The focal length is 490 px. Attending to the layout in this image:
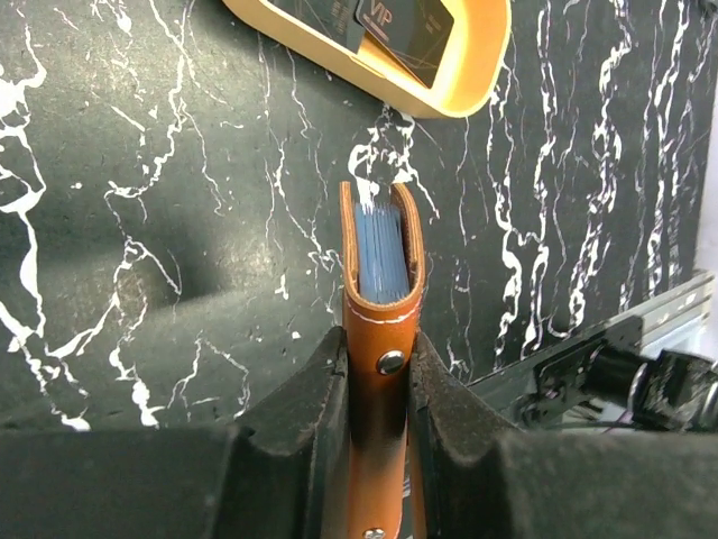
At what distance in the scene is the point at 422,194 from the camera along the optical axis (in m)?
0.360

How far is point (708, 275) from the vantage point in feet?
2.159

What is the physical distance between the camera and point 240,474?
0.032m

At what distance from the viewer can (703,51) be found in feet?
1.783

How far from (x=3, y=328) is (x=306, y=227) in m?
0.166

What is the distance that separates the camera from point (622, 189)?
50.5 centimetres

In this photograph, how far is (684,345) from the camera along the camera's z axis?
2.196ft

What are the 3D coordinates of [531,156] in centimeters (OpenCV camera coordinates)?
(15.1, -9.9, 41.7)

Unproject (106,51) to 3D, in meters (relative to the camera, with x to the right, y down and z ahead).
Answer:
(-0.121, -0.105, 0.240)

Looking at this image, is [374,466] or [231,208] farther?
[231,208]

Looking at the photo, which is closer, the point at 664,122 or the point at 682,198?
the point at 664,122

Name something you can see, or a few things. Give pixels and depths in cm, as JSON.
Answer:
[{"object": "leather card holder", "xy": [380, 335], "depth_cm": 11.0}]

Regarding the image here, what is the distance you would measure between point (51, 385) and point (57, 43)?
0.167 metres

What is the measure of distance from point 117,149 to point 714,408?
502 millimetres

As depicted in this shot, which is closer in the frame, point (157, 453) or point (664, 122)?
point (157, 453)

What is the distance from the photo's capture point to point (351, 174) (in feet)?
1.066

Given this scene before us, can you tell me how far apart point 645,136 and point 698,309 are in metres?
0.313

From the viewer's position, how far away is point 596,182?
476 millimetres
